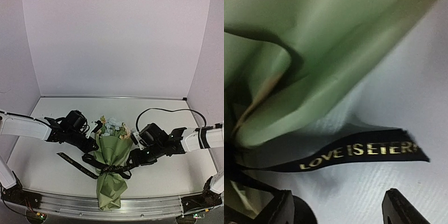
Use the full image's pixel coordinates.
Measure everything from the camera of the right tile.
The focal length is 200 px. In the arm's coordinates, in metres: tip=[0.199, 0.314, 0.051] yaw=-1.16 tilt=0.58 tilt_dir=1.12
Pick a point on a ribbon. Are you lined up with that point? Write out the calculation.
Ribbon: pixel (358, 154)
Going straight down, the gripper lands at: (369, 164)
Gap right in the picture ≈ -0.005 m
Gap up in the picture ≈ 0.011 m
Picture right, in the arm's axes = (cos(yaw), sin(yaw)) = (cos(-1.16), sin(-1.16)) = (0.399, -0.917)
Picture up, in the arm's axes = (-sin(yaw), cos(yaw)) = (0.917, 0.399)
Move = gap right · picture right + gap up · picture up = -0.005 · (0.399, -0.917) + 0.011 · (0.917, 0.399) = (0.008, 0.009) m
New position = tip + move = (0.199, 0.314) + (0.008, 0.009) = (0.207, 0.323) m
Length of the move = √(0.008² + 0.009²) = 0.012 m
Lined up (within 0.02 m)? 0.012 < 0.02, so yes
